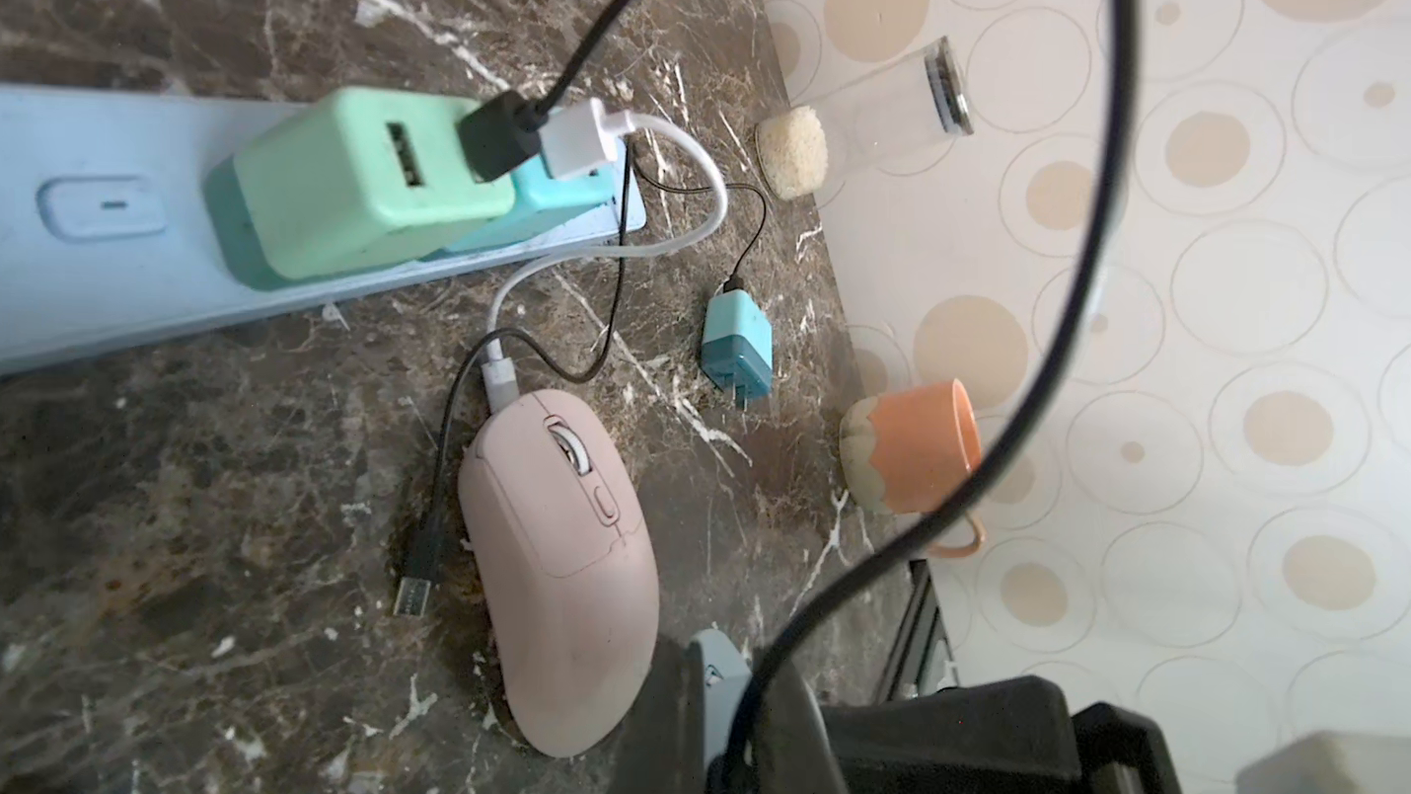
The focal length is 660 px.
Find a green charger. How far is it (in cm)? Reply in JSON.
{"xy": [349, 192], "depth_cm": 12.0}
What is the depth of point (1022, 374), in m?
0.631
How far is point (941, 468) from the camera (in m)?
0.482
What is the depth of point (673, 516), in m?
0.307
